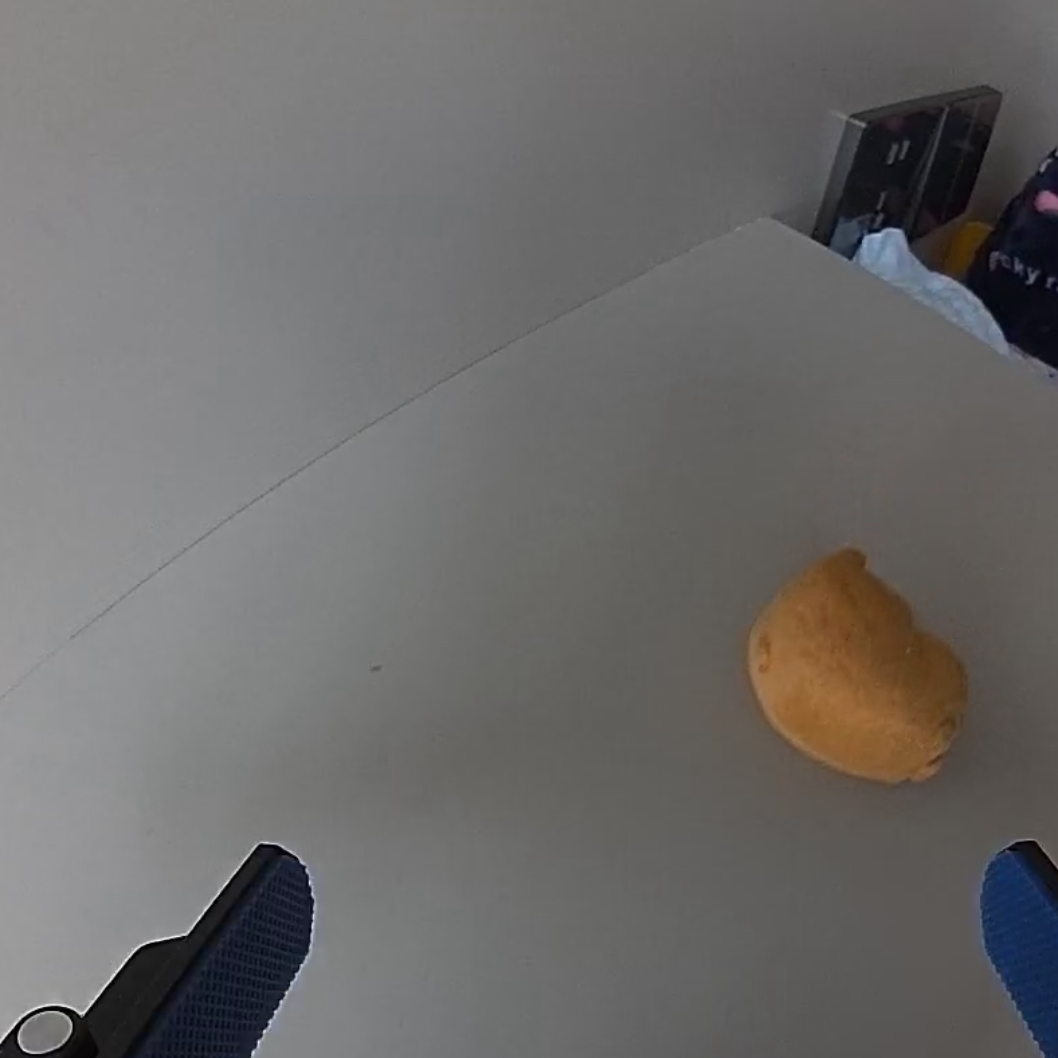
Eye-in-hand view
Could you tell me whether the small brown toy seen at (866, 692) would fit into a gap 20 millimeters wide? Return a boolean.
false

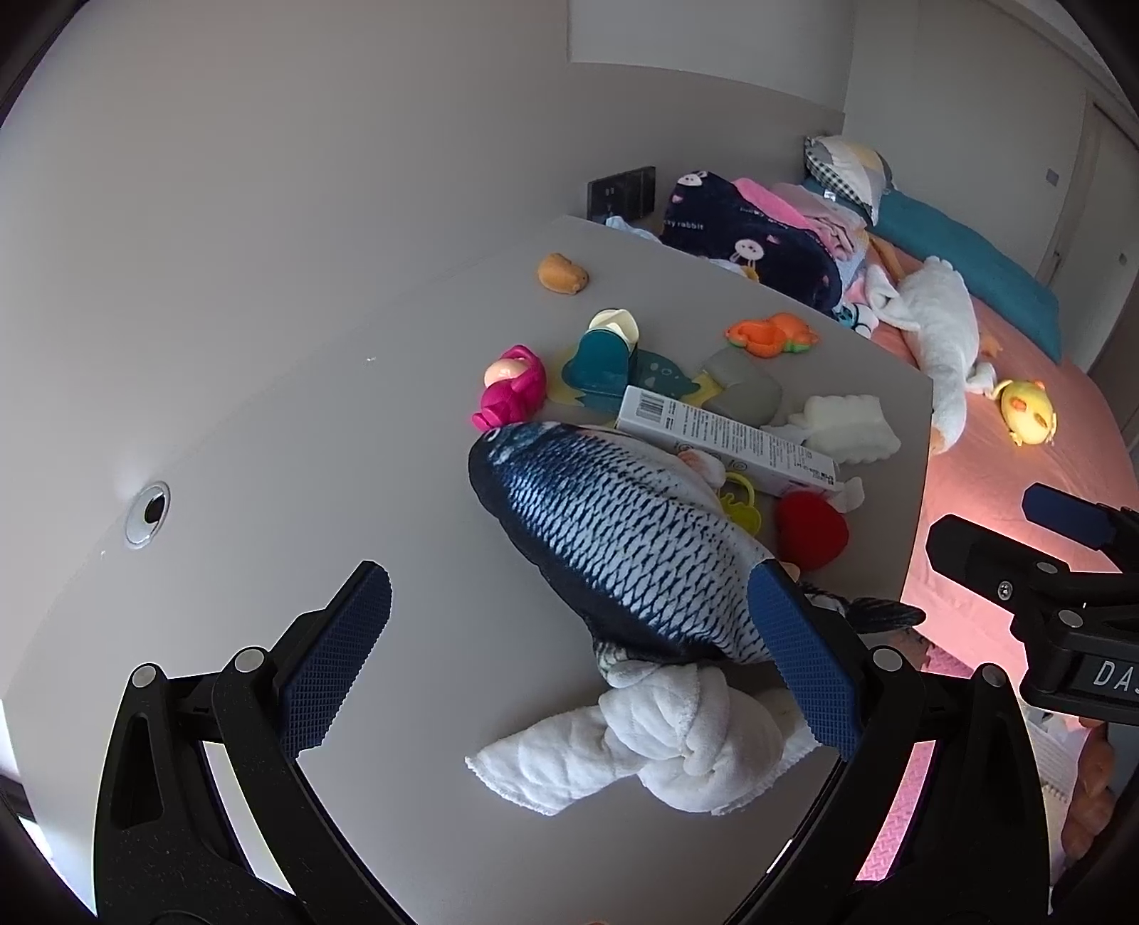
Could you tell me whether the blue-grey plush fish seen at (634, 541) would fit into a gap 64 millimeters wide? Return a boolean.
false

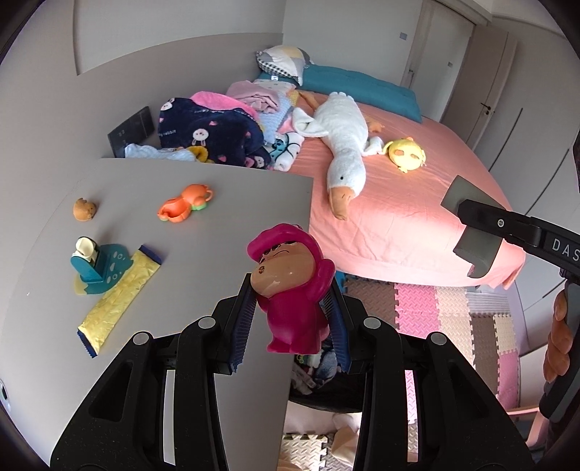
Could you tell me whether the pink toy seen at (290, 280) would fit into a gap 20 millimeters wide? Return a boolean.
false

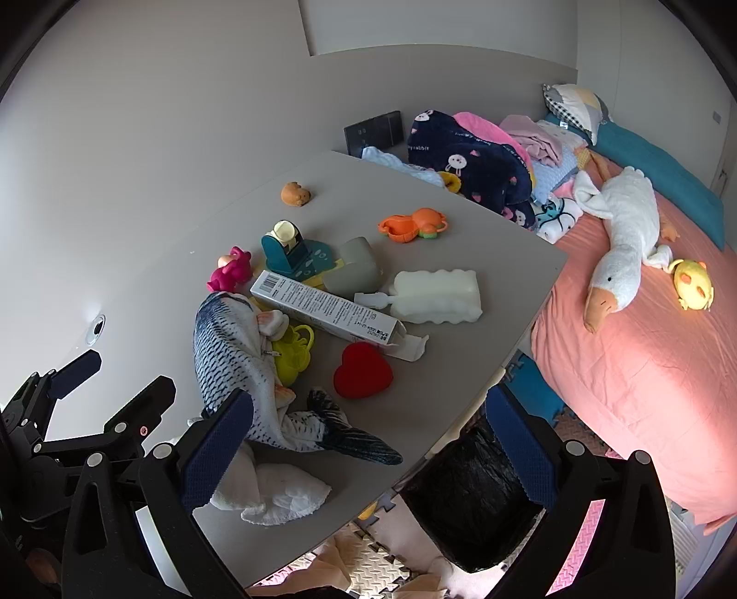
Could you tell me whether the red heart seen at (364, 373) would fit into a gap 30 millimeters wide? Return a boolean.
false

